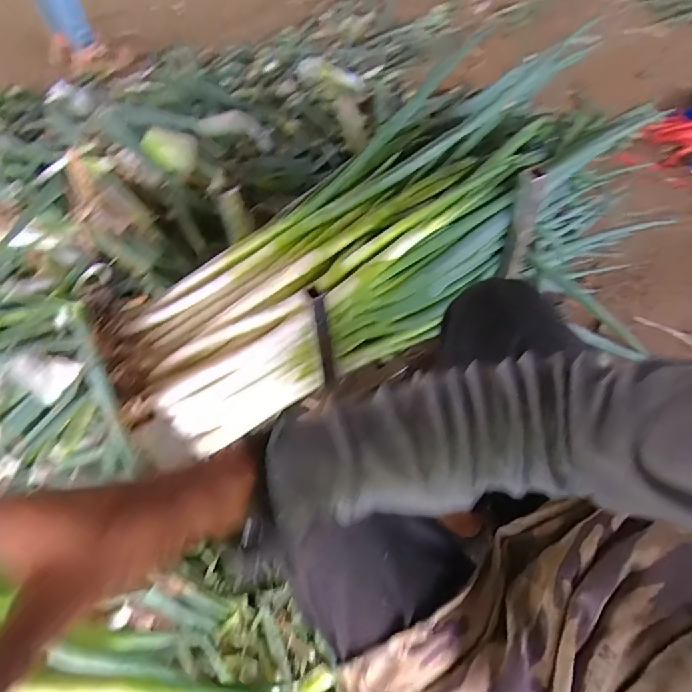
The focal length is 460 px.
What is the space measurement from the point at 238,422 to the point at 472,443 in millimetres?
460

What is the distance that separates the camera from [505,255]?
73.3cm

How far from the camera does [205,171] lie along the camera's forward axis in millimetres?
1024

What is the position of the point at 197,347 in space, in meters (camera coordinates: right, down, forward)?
(-0.200, 0.001, 0.618)

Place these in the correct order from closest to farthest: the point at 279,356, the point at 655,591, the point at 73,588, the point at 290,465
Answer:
the point at 73,588 → the point at 290,465 → the point at 655,591 → the point at 279,356

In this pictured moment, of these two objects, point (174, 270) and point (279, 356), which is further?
point (174, 270)

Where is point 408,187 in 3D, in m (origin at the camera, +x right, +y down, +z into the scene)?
(0.092, -0.236, 0.678)

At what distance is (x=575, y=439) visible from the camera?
28.1 centimetres

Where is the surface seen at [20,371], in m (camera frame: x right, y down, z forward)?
(-0.592, 0.047, 0.832)

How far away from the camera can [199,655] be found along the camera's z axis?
0.663 metres

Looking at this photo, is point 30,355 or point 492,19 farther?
point 492,19

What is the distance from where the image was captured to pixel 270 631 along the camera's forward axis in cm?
69.7

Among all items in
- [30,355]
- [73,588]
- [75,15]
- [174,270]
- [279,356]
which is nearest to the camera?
[73,588]

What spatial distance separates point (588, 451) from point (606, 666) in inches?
7.39

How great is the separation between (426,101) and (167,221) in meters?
0.773

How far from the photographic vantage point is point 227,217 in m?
0.765

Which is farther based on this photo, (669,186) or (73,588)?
(669,186)

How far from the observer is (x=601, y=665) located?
33.8 cm

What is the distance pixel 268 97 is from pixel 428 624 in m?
1.564

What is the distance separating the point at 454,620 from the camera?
38.5cm

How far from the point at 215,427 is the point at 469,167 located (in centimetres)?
52.9

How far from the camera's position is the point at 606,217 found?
814 mm

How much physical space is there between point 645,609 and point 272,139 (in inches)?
50.63
